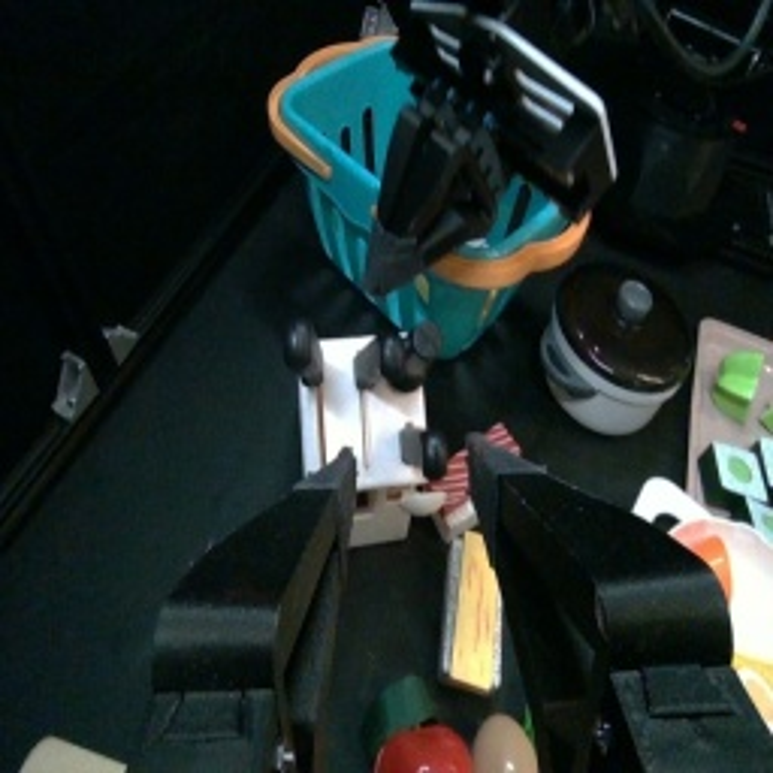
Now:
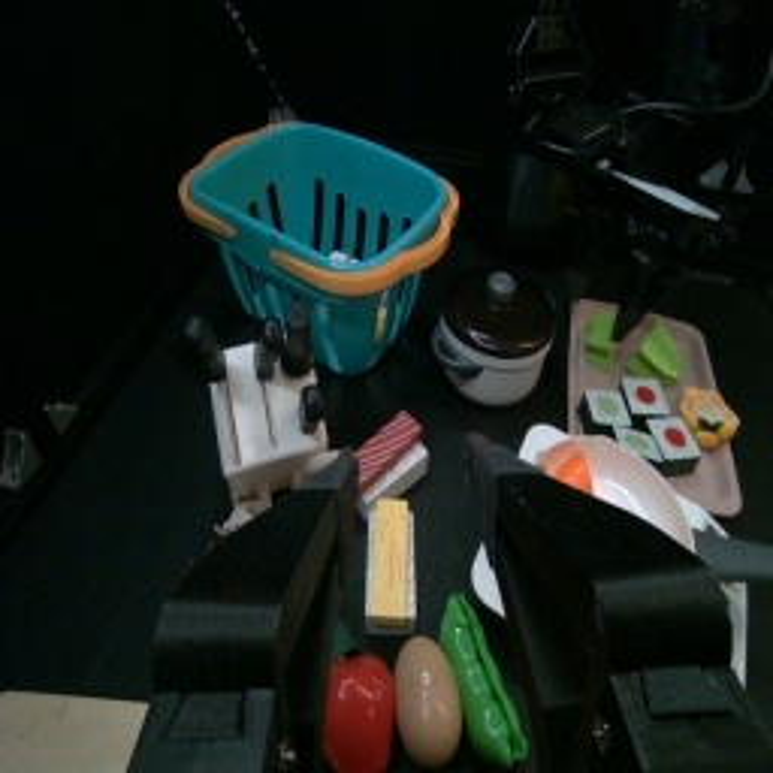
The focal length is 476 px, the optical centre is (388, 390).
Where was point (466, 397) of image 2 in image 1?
[570, 416]
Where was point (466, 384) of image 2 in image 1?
[573, 404]
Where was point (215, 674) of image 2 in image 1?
on the gripper
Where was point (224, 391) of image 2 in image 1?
[317, 394]
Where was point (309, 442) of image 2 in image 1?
[409, 474]
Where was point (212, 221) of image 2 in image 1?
[305, 153]
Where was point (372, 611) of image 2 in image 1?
[453, 672]
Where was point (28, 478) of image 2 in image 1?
[83, 409]
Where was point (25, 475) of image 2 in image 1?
[81, 406]
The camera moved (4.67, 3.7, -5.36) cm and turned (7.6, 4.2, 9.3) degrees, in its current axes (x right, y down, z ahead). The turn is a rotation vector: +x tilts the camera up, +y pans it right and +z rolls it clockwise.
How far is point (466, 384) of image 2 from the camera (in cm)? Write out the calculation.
Same point in image 1: (573, 404)
Lens distortion: small
Corrected for the turn = (573, 404) rotated by (-7.6, -4.2, -9.3) degrees = (540, 439)
Parallax in x = 540 - 466 = 74 px
Pixels from centre = 540 - 388 = 152 px
Depth = (focal length * move right - pixels from centre * move ahead) / parallax = (476 * 4.67 - 152 * (-5.36)) / 74 = (2222.92 - (-814.72)) / 74 = 3037.64 / 74 = 41.0 cm
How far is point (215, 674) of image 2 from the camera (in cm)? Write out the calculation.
Same point in image 1: it moves with the camera, so can't triangulate
Depth: about 7.0 cm
